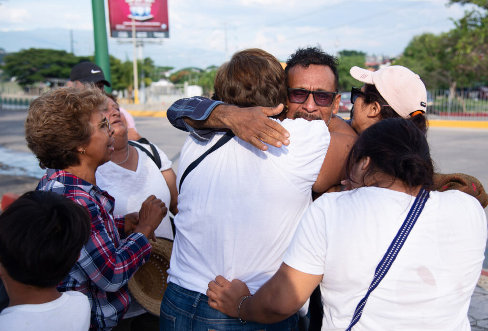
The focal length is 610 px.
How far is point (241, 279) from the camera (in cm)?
152.3
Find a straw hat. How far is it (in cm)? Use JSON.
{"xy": [153, 277], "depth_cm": 199.7}
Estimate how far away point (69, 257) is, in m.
1.508
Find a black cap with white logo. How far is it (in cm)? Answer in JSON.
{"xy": [87, 73], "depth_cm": 281.5}
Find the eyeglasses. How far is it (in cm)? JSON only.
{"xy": [316, 94], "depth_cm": 181.8}
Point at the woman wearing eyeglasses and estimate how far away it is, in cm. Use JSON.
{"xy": [388, 97], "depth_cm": 174.6}
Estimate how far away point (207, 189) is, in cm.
151.8
